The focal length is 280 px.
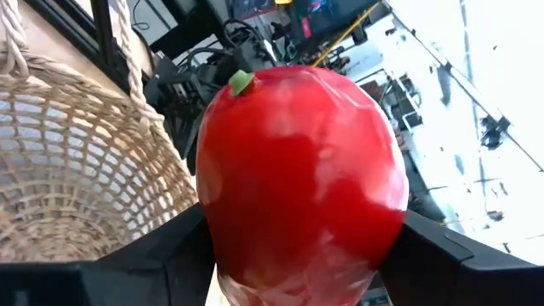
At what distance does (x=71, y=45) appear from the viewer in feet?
1.609

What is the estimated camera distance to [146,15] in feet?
2.558

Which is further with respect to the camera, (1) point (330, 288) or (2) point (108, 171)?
(2) point (108, 171)

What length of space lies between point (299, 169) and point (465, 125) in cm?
456.0

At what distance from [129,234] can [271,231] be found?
1.439ft

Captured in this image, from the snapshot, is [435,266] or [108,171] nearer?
[435,266]

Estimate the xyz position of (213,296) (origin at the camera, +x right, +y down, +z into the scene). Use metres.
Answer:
(-0.120, 0.296, 0.569)

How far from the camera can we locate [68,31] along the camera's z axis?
0.481m

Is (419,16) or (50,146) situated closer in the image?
(50,146)

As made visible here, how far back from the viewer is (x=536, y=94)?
3113 millimetres

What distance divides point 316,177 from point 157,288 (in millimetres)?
41

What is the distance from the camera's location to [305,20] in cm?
93.4

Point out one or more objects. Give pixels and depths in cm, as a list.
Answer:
- red apple [302,162]: 6.5 cm

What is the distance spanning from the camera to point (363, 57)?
5.271m

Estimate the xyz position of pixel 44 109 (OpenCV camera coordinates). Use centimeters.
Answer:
(-25.2, -4.8, 30.4)

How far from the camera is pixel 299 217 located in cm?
6.7

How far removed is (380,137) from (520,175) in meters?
4.244

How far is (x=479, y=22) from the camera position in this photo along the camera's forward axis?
3.685m
